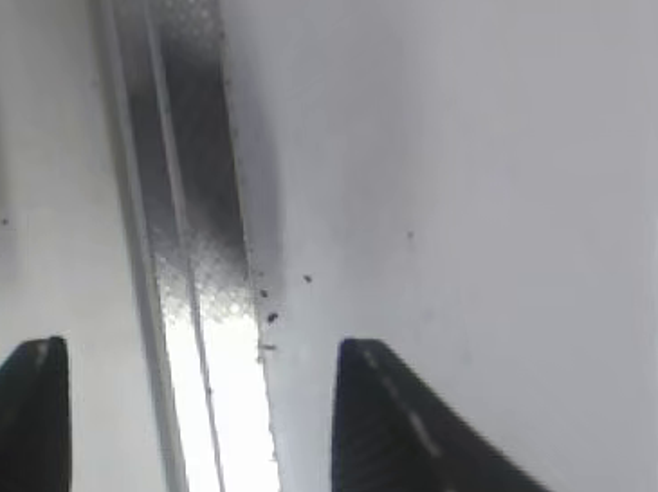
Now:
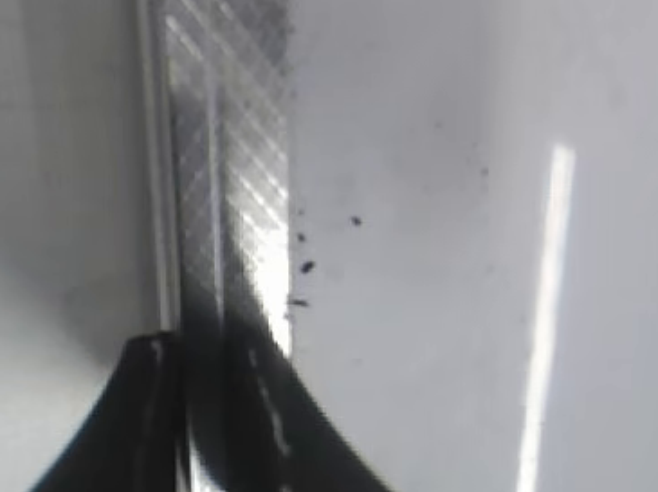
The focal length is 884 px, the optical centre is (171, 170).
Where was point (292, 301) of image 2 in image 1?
[262, 346]
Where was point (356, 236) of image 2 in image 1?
[308, 289]
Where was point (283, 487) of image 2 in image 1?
on the gripper
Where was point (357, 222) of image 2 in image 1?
[309, 279]
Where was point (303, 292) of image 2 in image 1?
[271, 338]
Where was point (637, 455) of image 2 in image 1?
[596, 482]
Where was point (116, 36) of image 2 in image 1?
[105, 146]
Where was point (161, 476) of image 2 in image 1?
on the gripper
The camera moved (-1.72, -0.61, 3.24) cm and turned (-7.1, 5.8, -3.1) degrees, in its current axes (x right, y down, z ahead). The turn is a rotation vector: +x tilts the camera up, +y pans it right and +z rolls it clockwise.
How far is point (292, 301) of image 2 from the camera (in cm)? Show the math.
Same point in image 1: (262, 346)
Lens distortion: small
Corrected for the turn = (262, 346) rotated by (7.1, -5.8, 3.1) degrees = (165, 236)
Disparity in x = 165 − 292 = -127 px
Pixels from centre = 165 − 171 = -6 px
Depth = (focal length × move right − pixels from centre × move ahead) / disparity = (884 × (-1.72) − (-6) × 3.24) / (-127) = (-1520.48 − (-19.44)) / (-127) = -1501.04 / (-127) = 11.8 cm
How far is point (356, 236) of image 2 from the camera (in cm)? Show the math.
Same point in image 1: (308, 289)
Lens distortion: small
Corrected for the turn = (308, 289) rotated by (7.1, -5.8, 3.1) degrees = (213, 183)
Disparity in x = 213 − 356 = -143 px
Pixels from centre = 213 − 171 = 42 px
Depth = (focal length × move right − pixels from centre × move ahead) / disparity = (884 × (-1.72) − 42 × 3.24) / (-143) = (-1520.48 − 136.08) / (-143) = -1656.56 / (-143) = 11.6 cm
